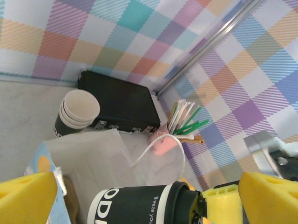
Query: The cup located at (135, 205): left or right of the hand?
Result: left
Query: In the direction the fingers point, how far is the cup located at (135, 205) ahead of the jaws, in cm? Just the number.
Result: 6.1
